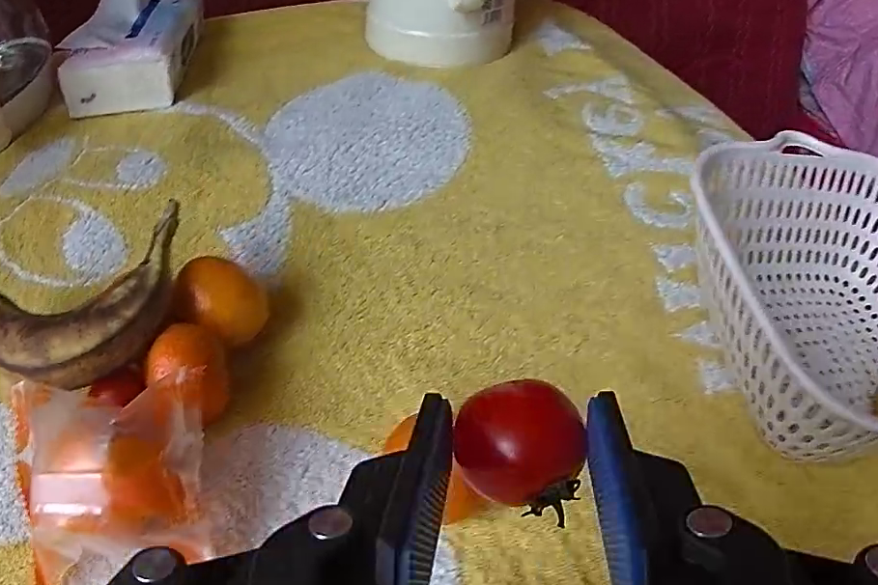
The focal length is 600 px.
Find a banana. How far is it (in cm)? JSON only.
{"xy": [76, 347], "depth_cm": 17.0}
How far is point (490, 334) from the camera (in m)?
0.262
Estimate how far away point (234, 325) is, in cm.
22.1
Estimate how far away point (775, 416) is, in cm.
20.5
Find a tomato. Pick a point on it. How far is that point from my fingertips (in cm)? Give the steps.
Where the fingertips would meet: pixel (517, 413), depth ≈ 13.1 cm
Tomato: pixel (522, 430), depth ≈ 12.0 cm
Ahead = object depth - fingertip depth = 12.0 - 13.1 = -1.1 cm
Right of the fingertips ≈ 0.1 cm
Down from the fingertips ≈ 0.1 cm
Straight-line distance = √(ahead² + right² + down²) = √((-1.1)² + 0.1² + 0.1²) = 1.1 cm
